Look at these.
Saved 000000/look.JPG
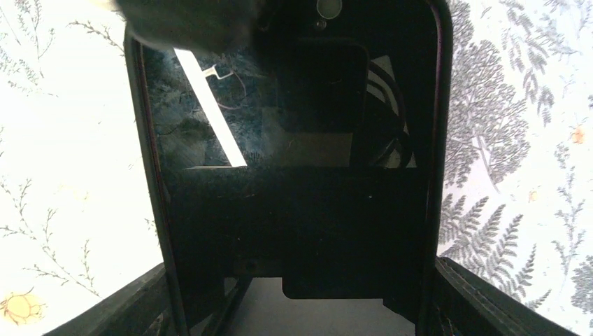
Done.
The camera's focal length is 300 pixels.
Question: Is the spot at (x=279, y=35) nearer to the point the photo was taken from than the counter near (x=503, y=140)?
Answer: Yes

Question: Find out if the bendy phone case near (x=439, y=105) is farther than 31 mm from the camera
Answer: Yes

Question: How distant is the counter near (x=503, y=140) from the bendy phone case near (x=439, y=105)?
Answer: 204 mm

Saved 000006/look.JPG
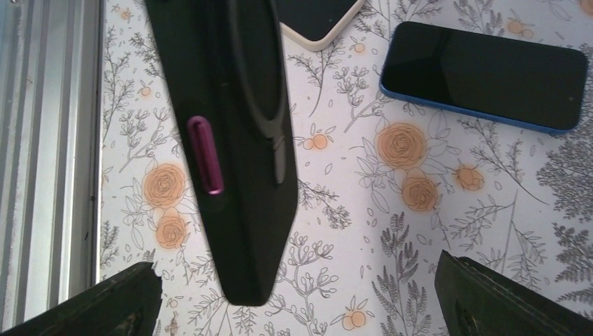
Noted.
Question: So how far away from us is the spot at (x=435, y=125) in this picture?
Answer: 242 mm

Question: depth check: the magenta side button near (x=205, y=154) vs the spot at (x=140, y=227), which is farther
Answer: The spot at (x=140, y=227)

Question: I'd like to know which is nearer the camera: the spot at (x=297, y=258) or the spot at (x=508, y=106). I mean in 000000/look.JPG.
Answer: The spot at (x=297, y=258)

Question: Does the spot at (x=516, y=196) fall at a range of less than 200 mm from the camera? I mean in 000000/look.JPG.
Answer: No

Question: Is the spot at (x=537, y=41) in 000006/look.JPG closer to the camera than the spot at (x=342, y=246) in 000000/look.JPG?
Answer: No

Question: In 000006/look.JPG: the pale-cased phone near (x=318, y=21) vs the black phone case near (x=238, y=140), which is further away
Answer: The pale-cased phone

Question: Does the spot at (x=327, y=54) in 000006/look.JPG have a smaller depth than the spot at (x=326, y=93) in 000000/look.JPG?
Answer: No

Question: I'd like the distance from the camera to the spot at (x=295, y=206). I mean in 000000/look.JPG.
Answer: 77 mm

